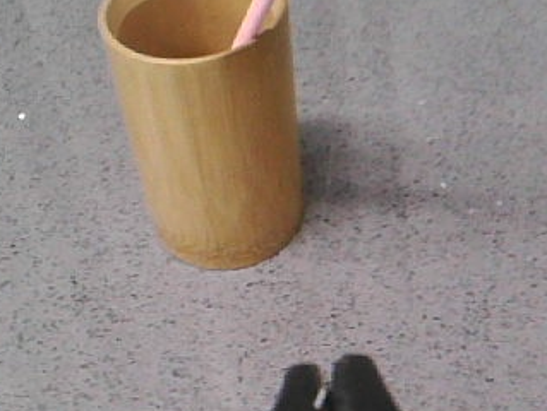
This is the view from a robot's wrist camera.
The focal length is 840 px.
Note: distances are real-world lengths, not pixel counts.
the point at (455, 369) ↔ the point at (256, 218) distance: 11.5 cm
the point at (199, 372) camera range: 38.3 cm
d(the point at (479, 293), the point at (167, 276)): 15.4 cm
